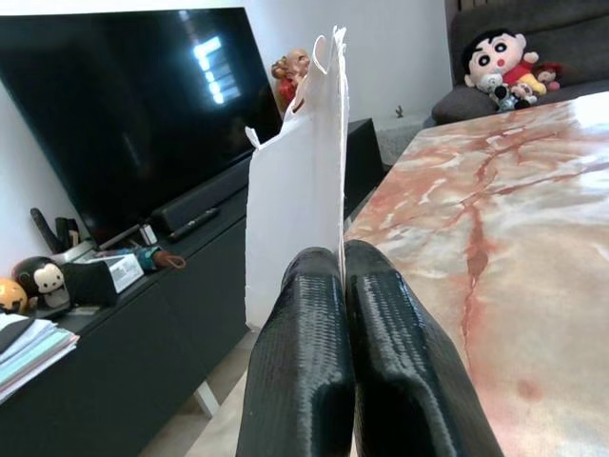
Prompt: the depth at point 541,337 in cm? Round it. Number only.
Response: 24

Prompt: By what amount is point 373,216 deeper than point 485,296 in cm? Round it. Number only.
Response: 19

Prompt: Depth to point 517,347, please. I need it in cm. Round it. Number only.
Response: 23

